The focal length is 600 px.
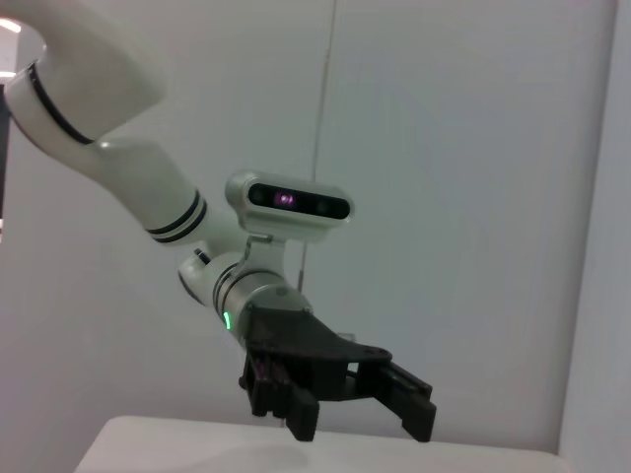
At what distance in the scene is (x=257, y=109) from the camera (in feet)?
2.371

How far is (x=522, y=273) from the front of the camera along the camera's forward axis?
2.579 feet

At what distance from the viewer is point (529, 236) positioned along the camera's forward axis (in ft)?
2.571

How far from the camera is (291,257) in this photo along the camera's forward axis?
0.747m

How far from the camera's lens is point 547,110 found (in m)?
0.773

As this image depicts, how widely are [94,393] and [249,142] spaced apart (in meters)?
0.362

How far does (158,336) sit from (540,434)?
20.48 inches

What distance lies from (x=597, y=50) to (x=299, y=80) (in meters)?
0.389

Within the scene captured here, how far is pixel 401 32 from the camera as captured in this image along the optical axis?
0.738 meters

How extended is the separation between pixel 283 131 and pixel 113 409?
1.317ft

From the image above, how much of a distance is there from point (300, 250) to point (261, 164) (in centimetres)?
11.8

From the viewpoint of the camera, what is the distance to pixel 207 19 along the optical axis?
70.5 cm

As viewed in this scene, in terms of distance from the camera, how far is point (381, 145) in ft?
2.451

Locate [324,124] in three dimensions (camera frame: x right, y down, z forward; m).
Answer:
(0.003, -0.140, 0.736)

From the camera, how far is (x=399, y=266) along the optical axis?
764mm

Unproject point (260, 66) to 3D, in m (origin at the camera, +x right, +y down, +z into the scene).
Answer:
(-0.074, -0.206, 0.719)

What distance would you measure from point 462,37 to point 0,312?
652 mm

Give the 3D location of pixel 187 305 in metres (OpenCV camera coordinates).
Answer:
(-0.167, 0.085, 0.743)
